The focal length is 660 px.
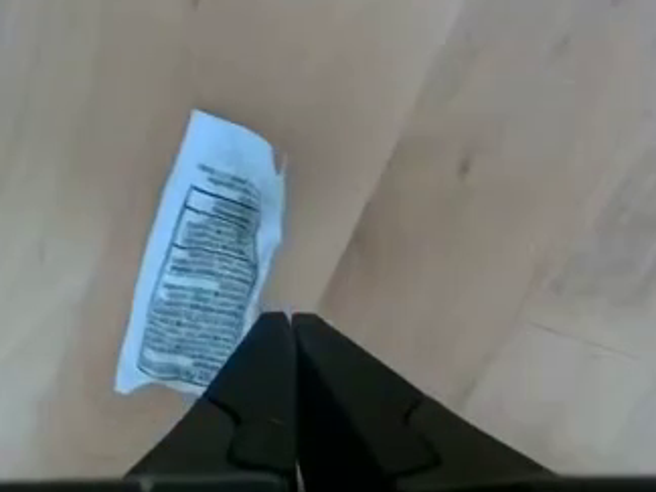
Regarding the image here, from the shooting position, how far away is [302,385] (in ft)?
0.28

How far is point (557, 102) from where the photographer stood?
136 millimetres

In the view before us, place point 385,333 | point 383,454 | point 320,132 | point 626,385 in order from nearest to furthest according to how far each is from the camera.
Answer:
point 383,454
point 320,132
point 385,333
point 626,385

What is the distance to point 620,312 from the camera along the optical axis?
0.17 metres

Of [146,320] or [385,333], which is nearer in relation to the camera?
[146,320]

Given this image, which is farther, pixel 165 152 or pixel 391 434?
pixel 165 152

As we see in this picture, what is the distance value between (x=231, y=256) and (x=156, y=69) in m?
0.04

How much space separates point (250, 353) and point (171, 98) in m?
0.05

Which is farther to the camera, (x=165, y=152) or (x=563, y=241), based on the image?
(x=563, y=241)

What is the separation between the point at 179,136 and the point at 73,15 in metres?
0.03

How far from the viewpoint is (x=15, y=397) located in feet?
0.42

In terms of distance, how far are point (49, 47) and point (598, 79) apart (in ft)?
0.34

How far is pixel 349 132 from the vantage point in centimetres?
12.6

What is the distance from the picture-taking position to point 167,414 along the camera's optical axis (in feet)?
0.46

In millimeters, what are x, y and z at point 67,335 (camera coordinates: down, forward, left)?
(18, 126, 52)

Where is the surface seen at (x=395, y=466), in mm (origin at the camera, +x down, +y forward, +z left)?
(20, 62, -6)

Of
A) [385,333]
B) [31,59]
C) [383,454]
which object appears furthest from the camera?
[385,333]

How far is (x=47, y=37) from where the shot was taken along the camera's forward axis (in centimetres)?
10.3

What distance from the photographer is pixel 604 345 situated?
0.17 m

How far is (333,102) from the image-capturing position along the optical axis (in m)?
0.12

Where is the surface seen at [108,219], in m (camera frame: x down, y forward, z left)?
(-0.005, 0.119, 0.041)

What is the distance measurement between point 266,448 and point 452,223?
0.09 metres
